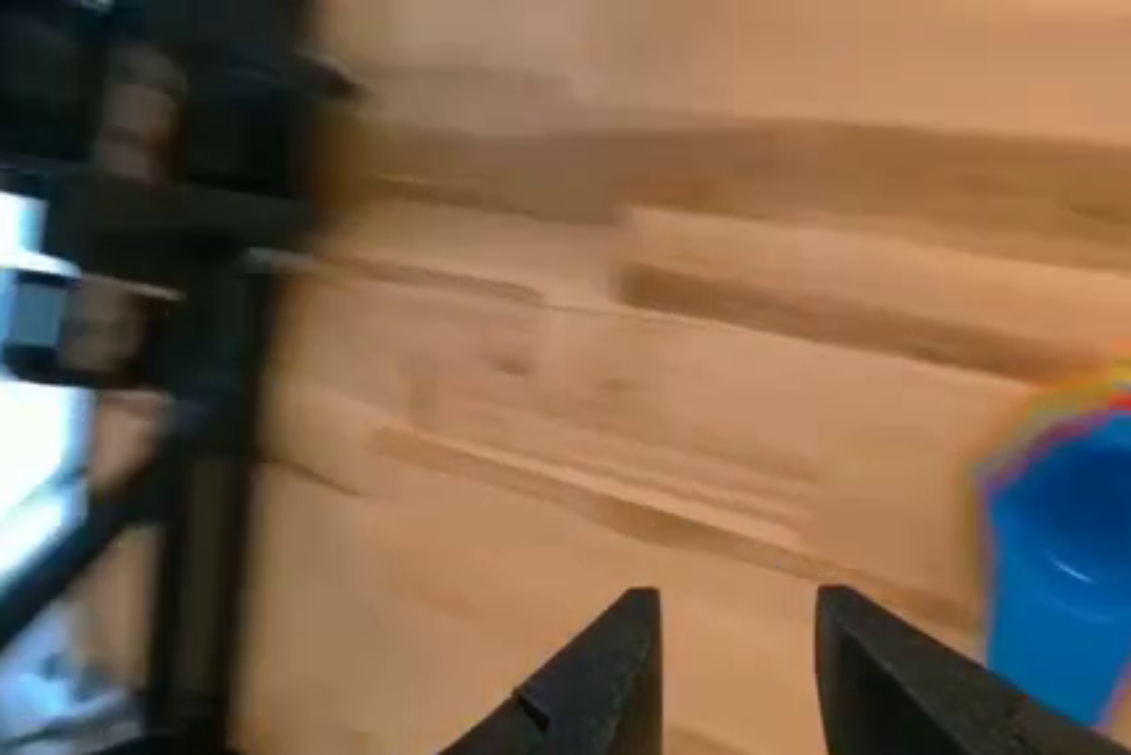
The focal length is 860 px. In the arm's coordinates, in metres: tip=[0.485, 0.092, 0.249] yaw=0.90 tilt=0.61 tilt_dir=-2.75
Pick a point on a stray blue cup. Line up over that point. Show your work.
Stray blue cup: pixel (1098, 511)
Spot straight below the gripper: (1002, 501)
Error right in the picture ≈ 0.025 m
Error up in the picture ≈ -0.002 m
Picture right, in the arm's axes = (cos(yaw), sin(yaw)) = (cos(0.90), sin(0.90)) = (0.622, 0.783)
Picture up, in the arm's axes = (-sin(yaw), cos(yaw)) = (-0.783, 0.622)
Move = error right × picture right + error up × picture up = 0.025 × (0.622, 0.783) + (-0.002) × (-0.783, 0.622) = (0.017, 0.018) m
Target = tip + move = (0.485, 0.092) + (0.017, 0.018) = (0.502, 0.110) m
Length of the move = √(0.017² + 0.018²) = 0.025 m
Lined up before moving (within 0.02 m)? 0.025 ≥ 0.02, so no
